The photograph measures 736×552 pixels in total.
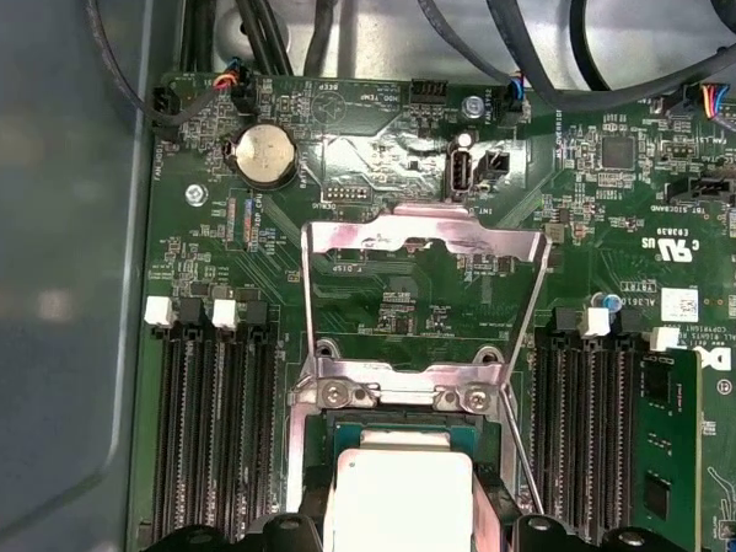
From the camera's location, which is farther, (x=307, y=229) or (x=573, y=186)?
(x=573, y=186)

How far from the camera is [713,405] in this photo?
0.163 meters

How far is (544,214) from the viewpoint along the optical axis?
168 millimetres

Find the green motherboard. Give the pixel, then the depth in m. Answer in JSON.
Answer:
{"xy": [414, 303], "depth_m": 0.166}

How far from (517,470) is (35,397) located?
0.464ft

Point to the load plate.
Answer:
[414,240]

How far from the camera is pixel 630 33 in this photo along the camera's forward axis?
187 mm

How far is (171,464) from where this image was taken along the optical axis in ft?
0.523

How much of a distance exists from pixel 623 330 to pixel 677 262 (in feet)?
0.138

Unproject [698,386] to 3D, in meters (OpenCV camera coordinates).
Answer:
(0.091, 0.030, 0.131)

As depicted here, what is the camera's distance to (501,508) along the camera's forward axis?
0.124m

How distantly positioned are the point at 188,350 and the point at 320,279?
4.9 cm

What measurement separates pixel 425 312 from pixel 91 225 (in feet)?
0.345

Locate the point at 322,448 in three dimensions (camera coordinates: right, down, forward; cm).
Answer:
(-1.5, 5.7, 16.0)

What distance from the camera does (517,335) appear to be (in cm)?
13.6

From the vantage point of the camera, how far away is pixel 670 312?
0.166 metres

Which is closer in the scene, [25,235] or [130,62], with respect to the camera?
[25,235]

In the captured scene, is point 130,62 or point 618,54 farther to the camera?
point 618,54

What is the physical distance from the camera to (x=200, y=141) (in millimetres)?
170
